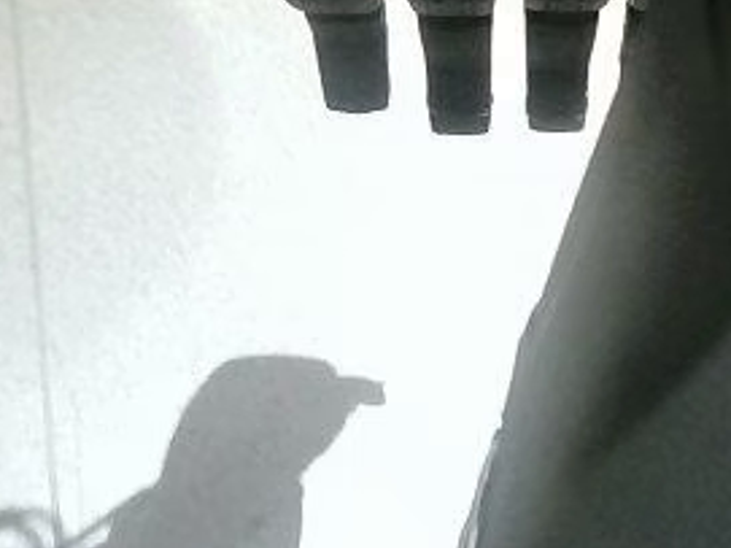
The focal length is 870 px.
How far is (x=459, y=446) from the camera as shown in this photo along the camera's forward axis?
67.0 centimetres

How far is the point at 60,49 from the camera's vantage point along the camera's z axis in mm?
737

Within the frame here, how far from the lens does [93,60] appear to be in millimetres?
739

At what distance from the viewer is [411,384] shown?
26.87 inches

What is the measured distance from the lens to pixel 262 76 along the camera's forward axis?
0.750m

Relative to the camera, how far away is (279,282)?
697 millimetres

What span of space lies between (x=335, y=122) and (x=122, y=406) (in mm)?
263

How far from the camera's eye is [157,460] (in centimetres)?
65.0

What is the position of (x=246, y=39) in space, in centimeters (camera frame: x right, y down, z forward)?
(-10.0, -19.9, 75.9)

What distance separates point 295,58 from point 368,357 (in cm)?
26.3

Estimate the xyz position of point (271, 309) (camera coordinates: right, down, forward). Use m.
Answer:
(-0.067, 0.024, 0.690)

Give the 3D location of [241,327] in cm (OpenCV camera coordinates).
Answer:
(-8.6, 3.6, 68.4)

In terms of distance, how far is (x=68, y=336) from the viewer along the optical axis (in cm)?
67.0

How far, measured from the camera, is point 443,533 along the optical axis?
650mm
